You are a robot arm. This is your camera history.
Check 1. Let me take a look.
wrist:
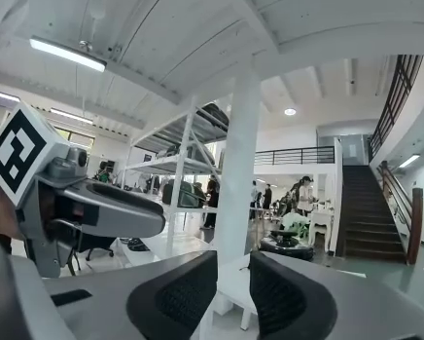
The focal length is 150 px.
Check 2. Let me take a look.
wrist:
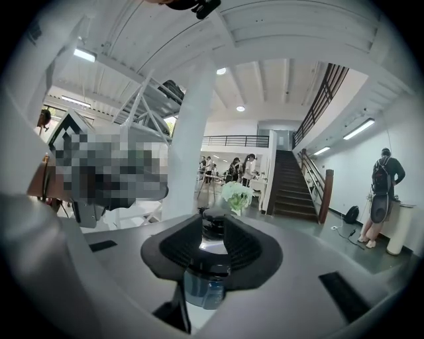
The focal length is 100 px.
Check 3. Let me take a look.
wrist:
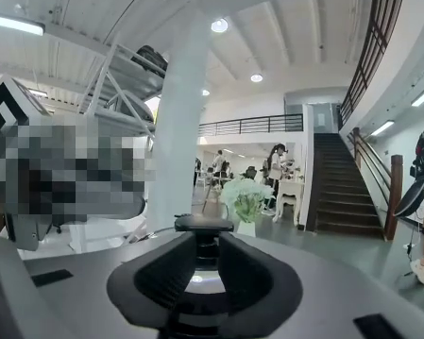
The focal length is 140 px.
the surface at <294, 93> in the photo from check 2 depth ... 4.3m
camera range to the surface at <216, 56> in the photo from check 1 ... 1.7m
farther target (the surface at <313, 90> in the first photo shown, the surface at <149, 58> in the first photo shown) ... the surface at <313, 90> in the first photo shown
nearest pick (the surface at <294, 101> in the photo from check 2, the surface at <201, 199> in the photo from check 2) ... the surface at <201, 199> in the photo from check 2
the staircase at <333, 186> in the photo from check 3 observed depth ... 2.6m
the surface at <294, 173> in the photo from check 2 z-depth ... 3.3m
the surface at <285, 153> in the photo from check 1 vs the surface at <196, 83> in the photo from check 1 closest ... the surface at <196, 83> in the photo from check 1
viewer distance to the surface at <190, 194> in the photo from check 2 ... 1.1m
